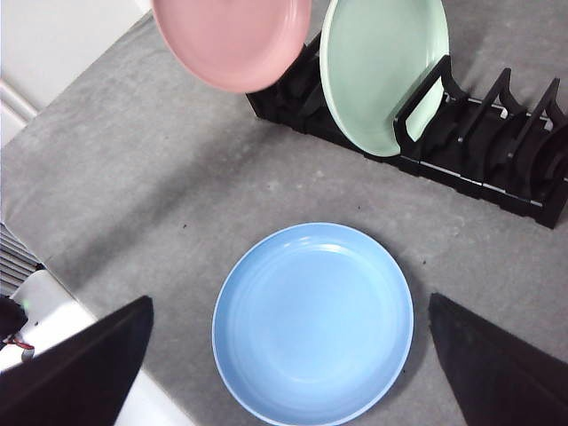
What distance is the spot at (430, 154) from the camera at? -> 17.6 inches
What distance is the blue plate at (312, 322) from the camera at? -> 15.6 inches
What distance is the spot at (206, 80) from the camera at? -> 17.5 inches
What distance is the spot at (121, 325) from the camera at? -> 4.0 inches
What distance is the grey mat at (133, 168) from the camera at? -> 24.1 inches
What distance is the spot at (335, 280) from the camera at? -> 16.2 inches
